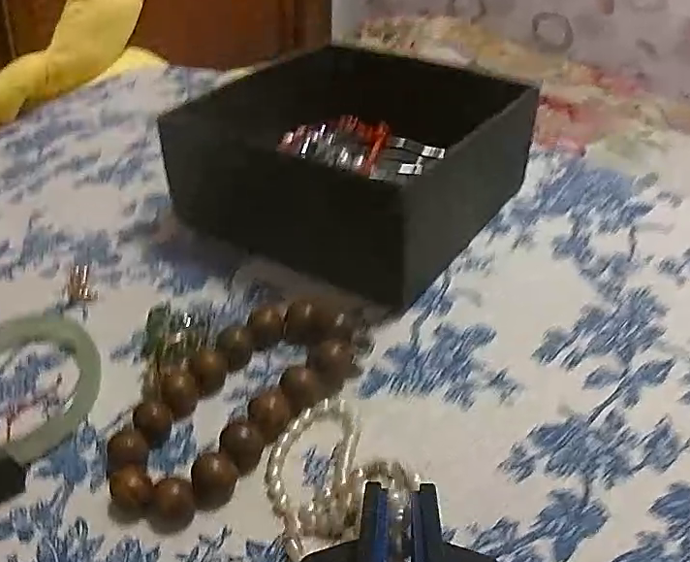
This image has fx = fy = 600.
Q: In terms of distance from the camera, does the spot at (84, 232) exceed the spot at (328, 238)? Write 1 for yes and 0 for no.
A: 1
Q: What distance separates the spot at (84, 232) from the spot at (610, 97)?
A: 1214mm
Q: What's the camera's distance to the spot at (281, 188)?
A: 224mm
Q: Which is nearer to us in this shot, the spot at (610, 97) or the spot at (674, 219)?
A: the spot at (674, 219)
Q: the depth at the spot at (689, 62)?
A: 1678mm
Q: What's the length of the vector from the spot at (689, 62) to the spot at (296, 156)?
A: 2001mm
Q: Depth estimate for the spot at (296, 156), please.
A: 210mm
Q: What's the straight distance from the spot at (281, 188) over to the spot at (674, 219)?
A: 200mm
